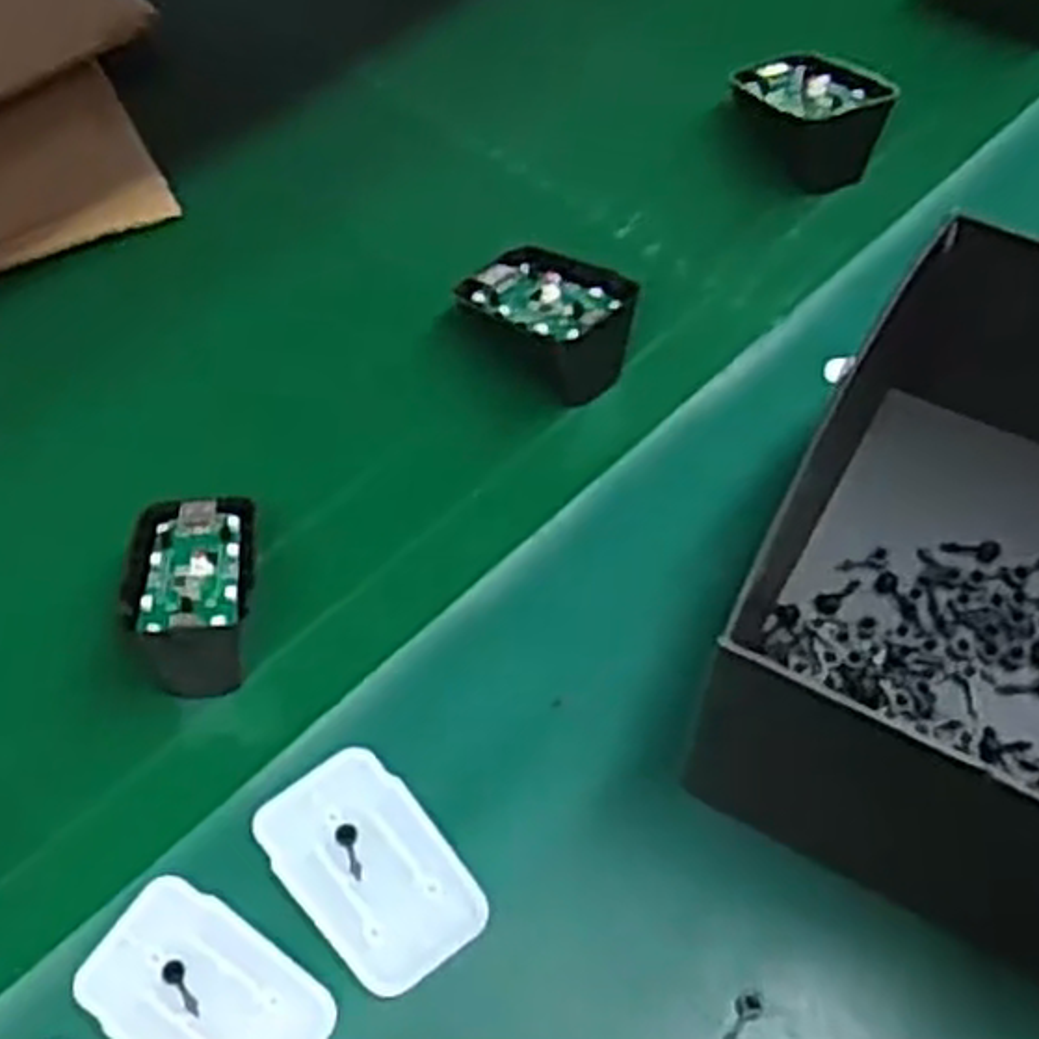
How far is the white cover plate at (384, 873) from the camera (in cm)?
37.9
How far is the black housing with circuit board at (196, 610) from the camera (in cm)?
43.8
